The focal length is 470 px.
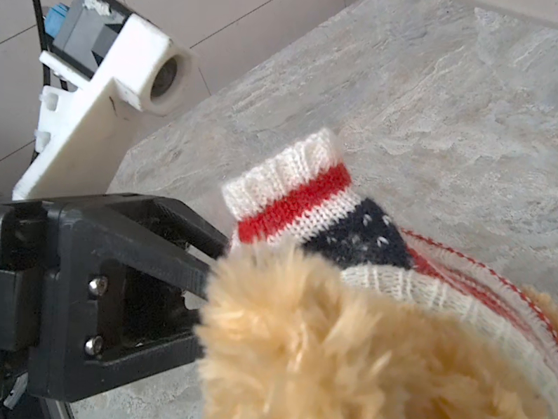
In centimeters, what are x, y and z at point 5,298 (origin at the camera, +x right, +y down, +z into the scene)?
(-10.0, 3.0, 18.5)

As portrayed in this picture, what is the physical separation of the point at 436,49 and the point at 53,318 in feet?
1.988

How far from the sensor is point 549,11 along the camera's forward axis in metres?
0.633

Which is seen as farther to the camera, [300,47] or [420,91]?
[300,47]

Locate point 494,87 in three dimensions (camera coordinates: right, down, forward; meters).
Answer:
(0.269, -0.141, 0.563)

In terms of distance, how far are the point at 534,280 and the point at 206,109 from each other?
492 millimetres

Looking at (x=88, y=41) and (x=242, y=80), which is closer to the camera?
(x=88, y=41)

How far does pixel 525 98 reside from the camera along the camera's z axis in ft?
1.760

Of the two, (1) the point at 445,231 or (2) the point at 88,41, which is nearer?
(2) the point at 88,41

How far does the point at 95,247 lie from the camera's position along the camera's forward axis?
0.190 m

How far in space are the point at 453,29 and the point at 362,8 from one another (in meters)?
0.173

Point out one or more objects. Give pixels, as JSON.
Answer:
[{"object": "teddy bear", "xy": [359, 399]}, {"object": "sweater", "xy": [309, 194]}]

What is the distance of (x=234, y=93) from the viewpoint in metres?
0.710

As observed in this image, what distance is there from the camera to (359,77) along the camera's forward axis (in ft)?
2.146

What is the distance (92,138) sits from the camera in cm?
22.6

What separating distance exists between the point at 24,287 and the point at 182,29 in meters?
0.618

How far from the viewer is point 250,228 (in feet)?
0.458

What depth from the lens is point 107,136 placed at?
0.232m
